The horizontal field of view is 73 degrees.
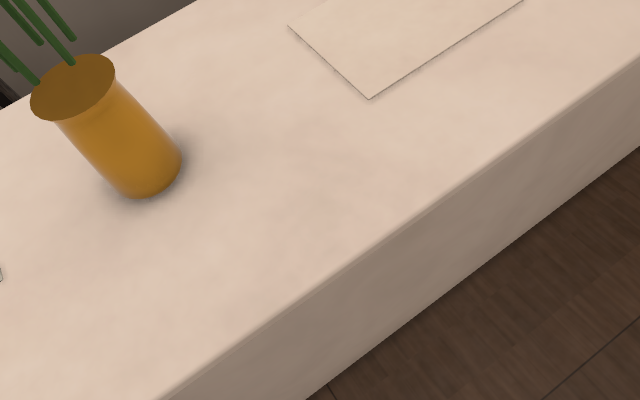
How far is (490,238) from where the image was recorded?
4.414 feet

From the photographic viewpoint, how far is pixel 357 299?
3.314 ft

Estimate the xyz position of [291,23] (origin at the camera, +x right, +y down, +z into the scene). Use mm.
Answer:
(-57, -352, 867)

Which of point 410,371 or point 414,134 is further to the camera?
point 410,371

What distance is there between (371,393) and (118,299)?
102.9 centimetres

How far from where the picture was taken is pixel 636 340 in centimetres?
136.1

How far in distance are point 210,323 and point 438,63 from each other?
0.562 m

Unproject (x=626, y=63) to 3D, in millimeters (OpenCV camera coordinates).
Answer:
(487, -217, 691)

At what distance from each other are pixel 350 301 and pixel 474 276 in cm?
73.5

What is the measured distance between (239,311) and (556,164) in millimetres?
987

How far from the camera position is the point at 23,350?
61.9cm

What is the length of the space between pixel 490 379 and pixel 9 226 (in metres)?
1.348

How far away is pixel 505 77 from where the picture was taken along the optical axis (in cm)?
71.4

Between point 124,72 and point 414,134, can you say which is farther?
point 124,72

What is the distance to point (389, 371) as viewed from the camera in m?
1.439

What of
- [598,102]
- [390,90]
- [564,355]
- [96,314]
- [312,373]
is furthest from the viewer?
[564,355]

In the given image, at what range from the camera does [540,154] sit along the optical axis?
1036 mm

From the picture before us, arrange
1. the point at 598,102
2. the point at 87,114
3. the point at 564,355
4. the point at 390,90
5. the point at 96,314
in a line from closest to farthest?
the point at 87,114 → the point at 96,314 → the point at 390,90 → the point at 598,102 → the point at 564,355

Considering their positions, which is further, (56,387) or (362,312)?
(362,312)

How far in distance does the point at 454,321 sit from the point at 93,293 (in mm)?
1186

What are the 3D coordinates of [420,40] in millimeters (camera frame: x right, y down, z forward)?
(181, -287, 782)

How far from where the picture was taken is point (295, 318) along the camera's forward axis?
2.844ft

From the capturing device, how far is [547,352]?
1.387 meters
